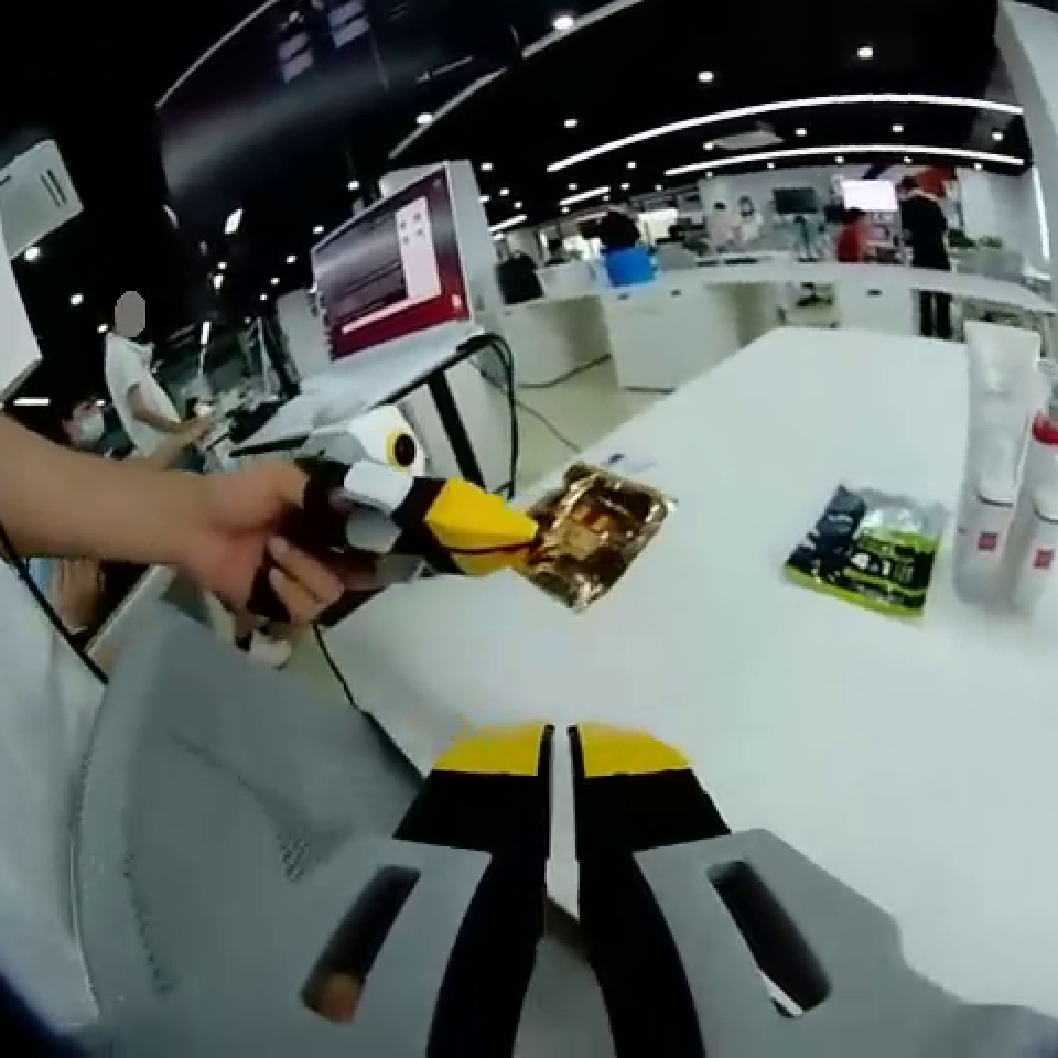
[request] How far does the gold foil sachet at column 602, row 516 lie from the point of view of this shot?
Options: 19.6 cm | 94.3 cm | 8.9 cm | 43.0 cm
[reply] 19.6 cm
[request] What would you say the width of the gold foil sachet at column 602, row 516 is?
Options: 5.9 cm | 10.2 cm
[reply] 5.9 cm
